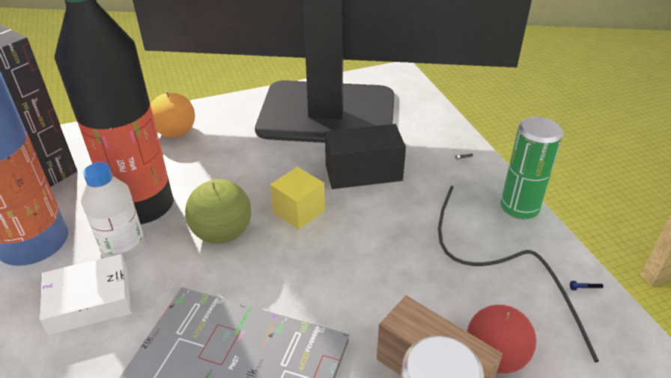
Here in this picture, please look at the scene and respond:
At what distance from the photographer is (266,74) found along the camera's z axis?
287.6cm

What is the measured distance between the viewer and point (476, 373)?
0.47 meters

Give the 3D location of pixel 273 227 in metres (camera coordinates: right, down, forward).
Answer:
(-0.082, 0.051, 0.776)

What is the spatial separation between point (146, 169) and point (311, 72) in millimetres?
300

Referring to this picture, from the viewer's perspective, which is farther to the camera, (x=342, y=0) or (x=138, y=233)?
(x=342, y=0)

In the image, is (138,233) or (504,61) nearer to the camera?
(138,233)

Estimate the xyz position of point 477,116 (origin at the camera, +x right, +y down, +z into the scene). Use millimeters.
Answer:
(626, -319, 2586)

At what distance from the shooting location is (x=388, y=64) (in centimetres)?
110.2

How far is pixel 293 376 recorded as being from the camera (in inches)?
23.54

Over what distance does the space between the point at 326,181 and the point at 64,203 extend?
1.199 ft

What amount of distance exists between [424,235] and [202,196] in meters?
0.29

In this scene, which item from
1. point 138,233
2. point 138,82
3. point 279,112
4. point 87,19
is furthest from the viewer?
point 279,112

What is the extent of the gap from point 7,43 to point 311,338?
1.676 feet

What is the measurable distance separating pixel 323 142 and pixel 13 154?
433 millimetres

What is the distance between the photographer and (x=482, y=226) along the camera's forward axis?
2.539ft

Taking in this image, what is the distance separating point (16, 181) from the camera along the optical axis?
0.66 meters

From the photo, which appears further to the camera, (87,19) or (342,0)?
(342,0)

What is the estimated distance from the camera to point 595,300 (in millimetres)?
681

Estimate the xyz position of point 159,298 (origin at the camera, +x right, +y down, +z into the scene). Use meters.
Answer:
(-0.206, 0.128, 0.688)

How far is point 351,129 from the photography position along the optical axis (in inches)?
32.88

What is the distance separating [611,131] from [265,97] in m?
1.98

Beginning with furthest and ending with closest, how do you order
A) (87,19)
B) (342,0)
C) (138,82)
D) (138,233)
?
(342,0)
(138,233)
(138,82)
(87,19)

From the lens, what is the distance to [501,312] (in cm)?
59.2
